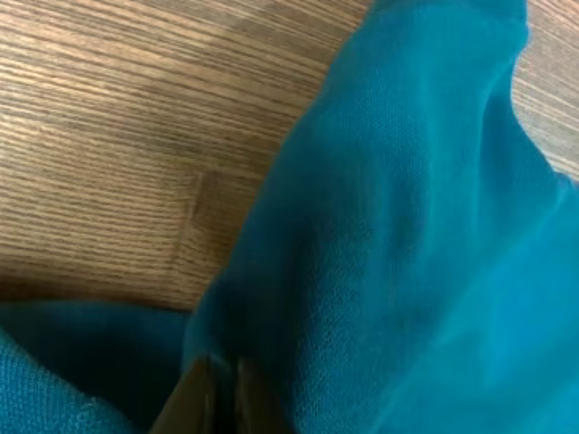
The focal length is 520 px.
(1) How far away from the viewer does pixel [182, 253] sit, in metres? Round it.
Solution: ~0.18 m.
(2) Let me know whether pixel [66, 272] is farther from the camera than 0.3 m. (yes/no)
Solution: No.
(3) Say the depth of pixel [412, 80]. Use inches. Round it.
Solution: ~7 in.
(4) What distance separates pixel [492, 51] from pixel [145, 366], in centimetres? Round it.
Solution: ~17 cm.
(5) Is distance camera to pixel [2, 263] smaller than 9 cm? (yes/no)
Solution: No.
